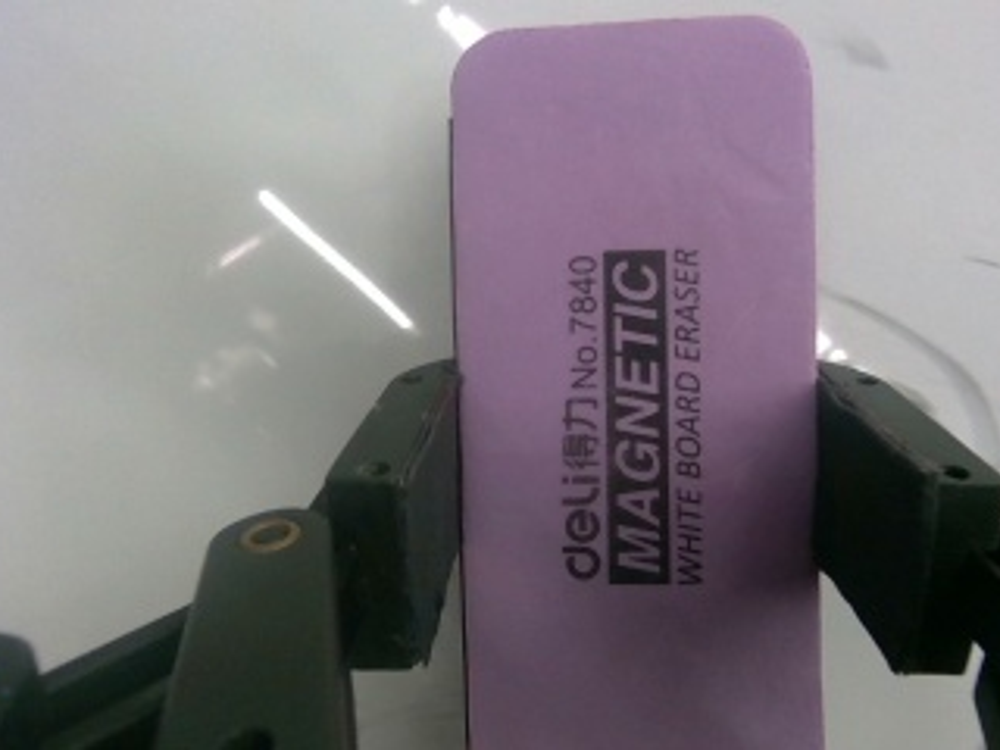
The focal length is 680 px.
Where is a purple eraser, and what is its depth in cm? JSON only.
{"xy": [632, 210], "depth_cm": 8.6}
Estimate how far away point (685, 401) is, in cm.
8.8
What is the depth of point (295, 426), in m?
0.122
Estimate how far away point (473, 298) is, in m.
0.089
